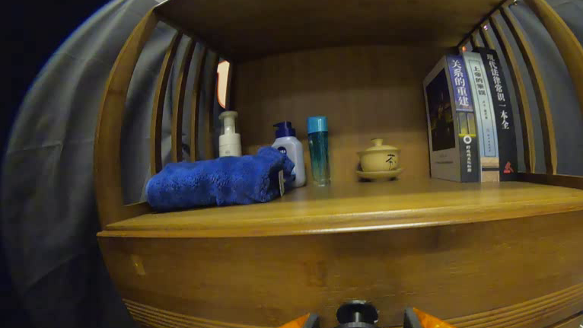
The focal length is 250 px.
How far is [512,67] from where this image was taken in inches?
9.02

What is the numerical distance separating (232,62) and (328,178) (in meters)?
0.388

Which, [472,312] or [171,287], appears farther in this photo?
[171,287]

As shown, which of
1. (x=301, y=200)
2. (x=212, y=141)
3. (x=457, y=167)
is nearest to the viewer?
(x=301, y=200)

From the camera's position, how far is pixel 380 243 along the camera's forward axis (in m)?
0.132

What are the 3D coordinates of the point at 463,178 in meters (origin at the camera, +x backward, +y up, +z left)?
(-0.276, -0.013, -0.227)

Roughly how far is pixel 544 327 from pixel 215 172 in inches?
14.16

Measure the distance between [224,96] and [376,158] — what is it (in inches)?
13.55

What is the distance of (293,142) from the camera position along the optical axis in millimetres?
428

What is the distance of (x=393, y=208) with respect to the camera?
14.6 cm

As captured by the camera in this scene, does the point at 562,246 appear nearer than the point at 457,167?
Yes

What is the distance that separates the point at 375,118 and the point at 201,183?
35.4 centimetres

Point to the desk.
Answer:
[397,202]

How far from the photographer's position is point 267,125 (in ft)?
1.696

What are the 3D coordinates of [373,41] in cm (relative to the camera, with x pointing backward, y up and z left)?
(-45.7, 31.2, -14.5)

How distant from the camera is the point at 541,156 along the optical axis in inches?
7.81

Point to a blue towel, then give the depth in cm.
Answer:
(215, 180), 24.3 cm

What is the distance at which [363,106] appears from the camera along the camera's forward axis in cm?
46.9

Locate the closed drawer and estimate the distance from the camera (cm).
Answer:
(352, 275), 13.5 cm

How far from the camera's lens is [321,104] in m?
0.490
